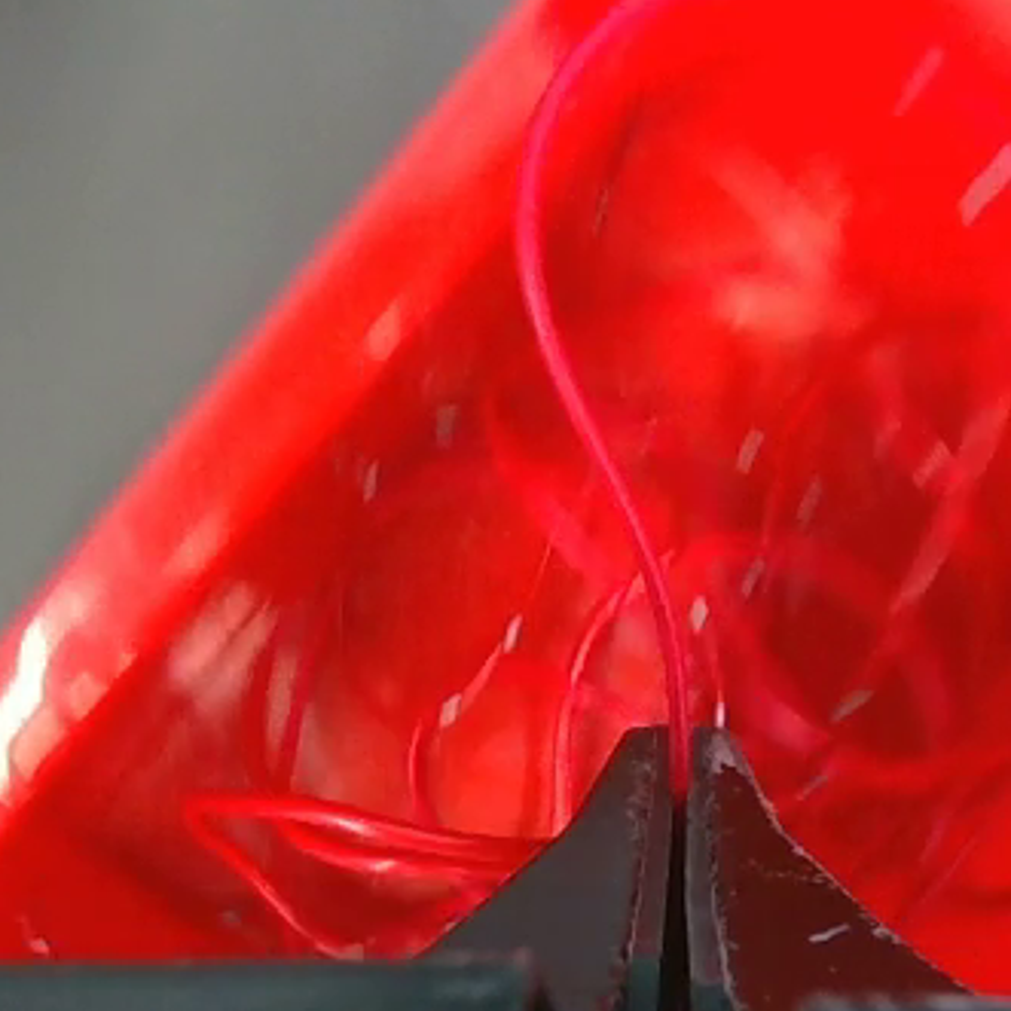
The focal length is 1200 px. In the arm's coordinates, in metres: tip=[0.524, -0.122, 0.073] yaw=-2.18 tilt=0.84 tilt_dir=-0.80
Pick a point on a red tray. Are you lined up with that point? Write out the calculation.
Red tray: pixel (762, 148)
Where the gripper would land if lowered vertically: (635, 721)
Error right in the image: about 0.017 m
Error up in the image: about 0.084 m
Image right, in the arm's axes = (cos(yaw), sin(yaw)) = (cos(-2.18), sin(-2.18)) = (-0.572, -0.820)
Image up, in the arm's axes = (-sin(yaw), cos(yaw)) = (0.820, -0.572)
Move = error right * image right + error up * image up = 0.017 * (-0.572, -0.820) + 0.084 * (0.820, -0.572) = (0.059, -0.062) m
Target = tip + move = (0.524, -0.122) + (0.059, -0.062) = (0.583, -0.184) m
Length of the move = sqrt(0.059^2 + (-0.062)^2) = 0.086 m
Lined up (within 0.02 m)? 0.086 >= 0.02, so no
